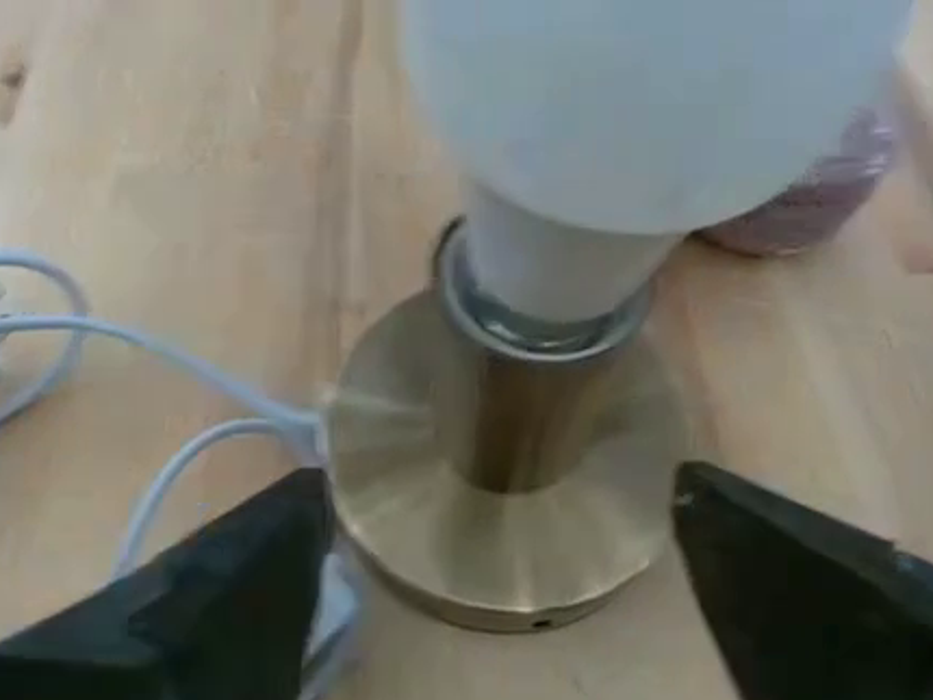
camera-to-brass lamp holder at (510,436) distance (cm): 14
